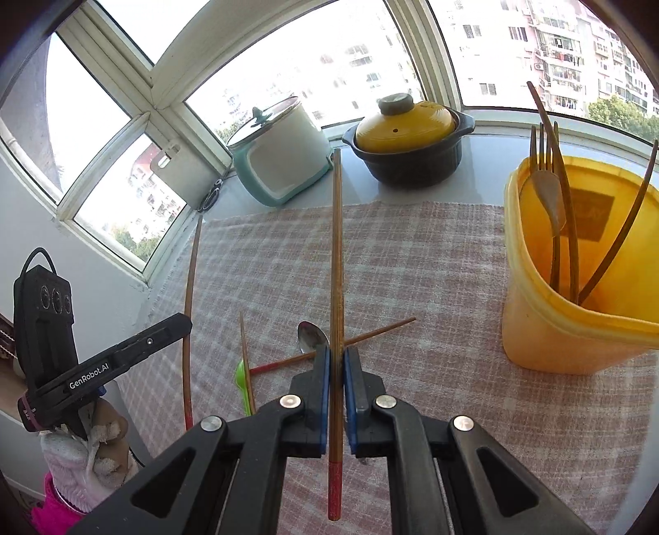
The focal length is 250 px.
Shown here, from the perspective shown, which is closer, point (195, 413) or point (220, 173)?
point (195, 413)

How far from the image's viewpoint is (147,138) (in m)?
0.531

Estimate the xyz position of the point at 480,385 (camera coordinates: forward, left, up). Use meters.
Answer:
(0.180, -0.127, -0.086)

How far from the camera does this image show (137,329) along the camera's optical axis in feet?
1.771

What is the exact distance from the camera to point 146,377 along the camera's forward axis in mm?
412

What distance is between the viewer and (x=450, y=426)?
0.212ft

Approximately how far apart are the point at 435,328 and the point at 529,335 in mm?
112

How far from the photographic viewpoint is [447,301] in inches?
9.15

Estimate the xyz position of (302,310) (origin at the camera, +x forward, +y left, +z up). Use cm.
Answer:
(30.8, 3.6, -3.0)

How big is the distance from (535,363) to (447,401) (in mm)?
83

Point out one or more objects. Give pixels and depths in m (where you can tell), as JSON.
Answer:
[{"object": "checked cloth", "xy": [433, 263], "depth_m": 0.259}, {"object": "yellow utensil cup", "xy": [577, 321]}, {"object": "metal spoon", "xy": [311, 336], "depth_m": 0.272}, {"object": "fork", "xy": [545, 189]}, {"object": "green utensil", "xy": [241, 377], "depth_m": 0.290}]

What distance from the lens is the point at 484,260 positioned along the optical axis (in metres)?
0.231

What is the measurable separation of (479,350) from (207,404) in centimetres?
34.6

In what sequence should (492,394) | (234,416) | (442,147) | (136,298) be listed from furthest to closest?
(136,298) → (234,416) → (442,147) → (492,394)

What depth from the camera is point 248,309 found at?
1.165 ft

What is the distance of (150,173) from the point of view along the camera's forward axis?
577 millimetres

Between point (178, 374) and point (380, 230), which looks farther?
point (178, 374)

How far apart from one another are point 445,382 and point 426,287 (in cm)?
9.9
